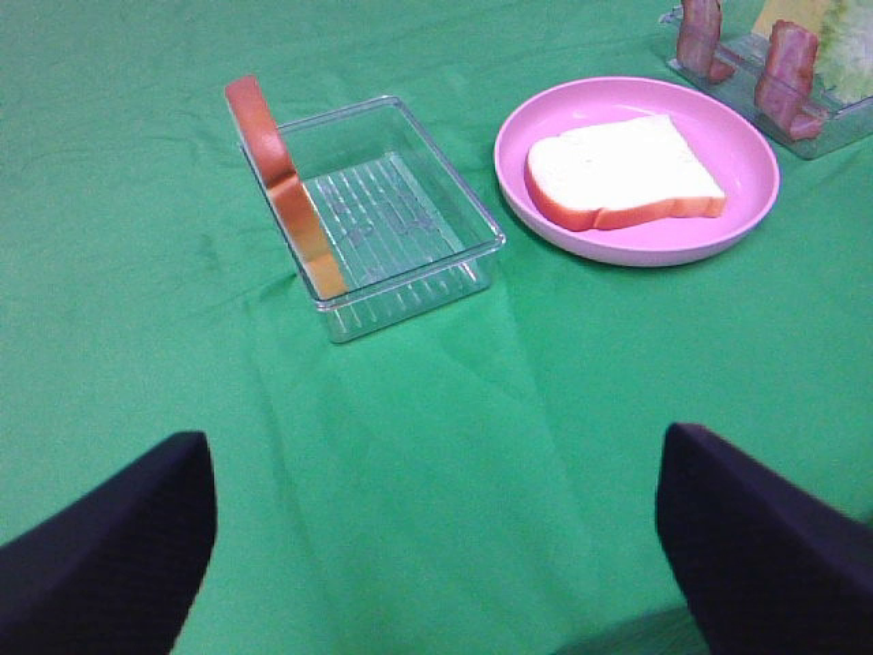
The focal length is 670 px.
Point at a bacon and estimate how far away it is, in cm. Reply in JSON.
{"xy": [783, 88], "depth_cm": 54.4}
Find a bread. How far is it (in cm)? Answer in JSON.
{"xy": [607, 176], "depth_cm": 51.1}
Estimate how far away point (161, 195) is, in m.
0.549
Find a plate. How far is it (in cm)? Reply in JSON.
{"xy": [729, 146], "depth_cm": 54.4}
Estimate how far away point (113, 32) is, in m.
0.724
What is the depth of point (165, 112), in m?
0.625
